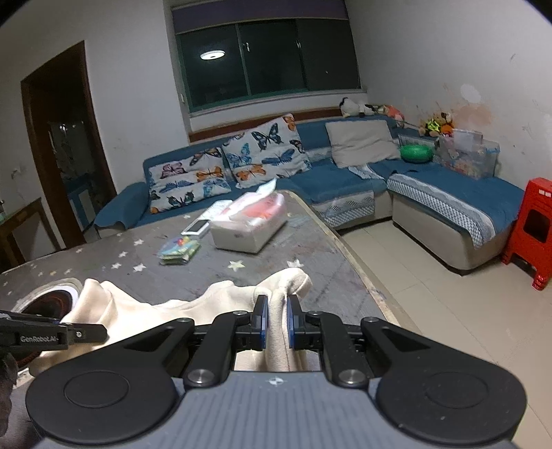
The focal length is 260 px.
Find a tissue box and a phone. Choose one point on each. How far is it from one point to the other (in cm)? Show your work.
Tissue box: pixel (244, 228), depth ≈ 38.5 cm
Phone: pixel (198, 228), depth ≈ 49.1 cm
Difference in the image plane ≈ 10.5 cm
Depth difference = 49.1 - 38.5 = 10.6 cm
Straight-line distance = √(difference in the image plane² + depth difference²) = √(10.5² + 10.6²) = 14.9 cm
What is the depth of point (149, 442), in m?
0.03
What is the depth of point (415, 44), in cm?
152.7
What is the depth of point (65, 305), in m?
0.35
